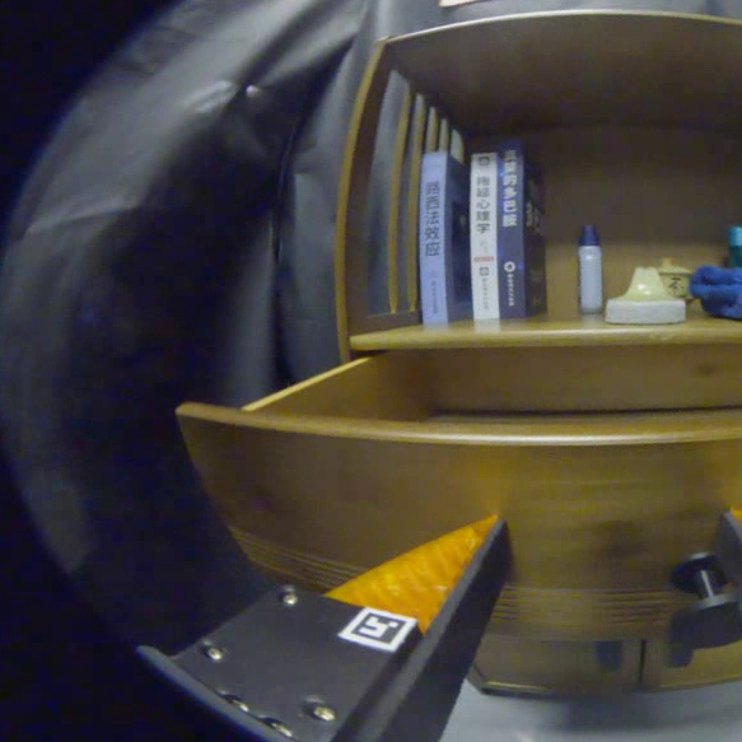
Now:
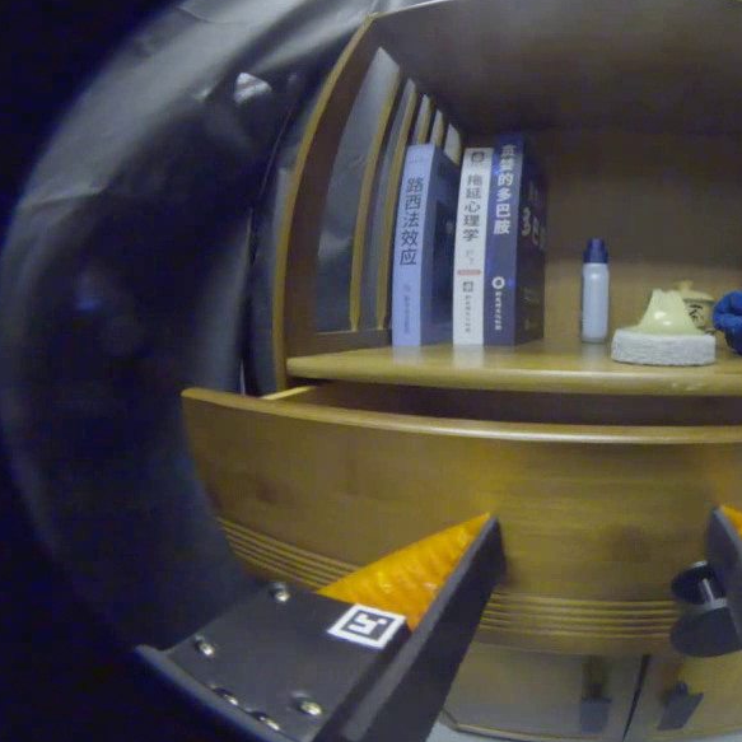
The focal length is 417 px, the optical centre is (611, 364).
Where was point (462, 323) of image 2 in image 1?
[481, 302]
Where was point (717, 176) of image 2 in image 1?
[692, 164]
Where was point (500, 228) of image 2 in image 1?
[508, 221]
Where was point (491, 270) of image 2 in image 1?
[503, 256]
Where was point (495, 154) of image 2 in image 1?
[499, 158]
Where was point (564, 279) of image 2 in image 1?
[563, 260]
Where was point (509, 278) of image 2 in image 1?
[519, 262]
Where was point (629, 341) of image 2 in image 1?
[617, 307]
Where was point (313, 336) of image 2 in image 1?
[365, 318]
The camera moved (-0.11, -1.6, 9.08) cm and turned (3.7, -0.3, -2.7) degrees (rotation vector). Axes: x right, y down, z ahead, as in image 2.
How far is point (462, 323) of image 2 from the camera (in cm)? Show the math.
Same point in image 1: (481, 302)
Lens distortion: too large to triangulate
Estimated depth ≈ 41.3 cm
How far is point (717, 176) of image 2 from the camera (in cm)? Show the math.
Same point in image 1: (692, 164)
Lens distortion: too large to triangulate
Estimated depth ≈ 55.8 cm
